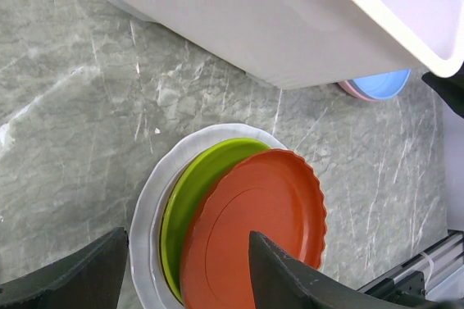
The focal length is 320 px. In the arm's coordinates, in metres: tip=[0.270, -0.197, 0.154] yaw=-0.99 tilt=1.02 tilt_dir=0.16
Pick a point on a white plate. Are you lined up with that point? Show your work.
White plate: at (144, 238)
Spot straight below the gripper: (101, 221)
Error right in the image ~ 0.020 m
Error up in the image ~ -0.011 m
Image right, in the arm's axes = (cos(yaw), sin(yaw)) = (cos(-0.99), sin(-0.99)) = (0.549, -0.836)
Image up, in the arm's axes = (-sin(yaw), cos(yaw)) = (0.836, 0.549)
Move = error right * image right + error up * image up = 0.020 * (0.549, -0.836) + (-0.011) * (0.836, 0.549) = (0.002, -0.023) m
Goal = tip + move = (0.270, -0.197) + (0.002, -0.023) = (0.272, -0.220) m
Distance to move = sqrt(0.002**2 + (-0.023)**2) = 0.023 m
Lined up (within 0.02 m)? 0.023 >= 0.02, so no
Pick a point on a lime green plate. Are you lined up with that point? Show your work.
Lime green plate: at (189, 184)
Spot straight below the gripper: (101, 221)
Error right in the image ~ 0.042 m
Error up in the image ~ 0.030 m
Image right, in the arm's axes = (cos(yaw), sin(yaw)) = (cos(-0.99), sin(-0.99)) = (0.549, -0.836)
Image up, in the arm's axes = (-sin(yaw), cos(yaw)) = (0.836, 0.549)
Move = error right * image right + error up * image up = 0.042 * (0.549, -0.836) + 0.030 * (0.836, 0.549) = (0.048, -0.019) m
Goal = tip + move = (0.270, -0.197) + (0.048, -0.019) = (0.318, -0.216) m
Distance to move = sqrt(0.048**2 + (-0.019)**2) = 0.052 m
Lined up (within 0.02 m)? 0.052 >= 0.02, so no
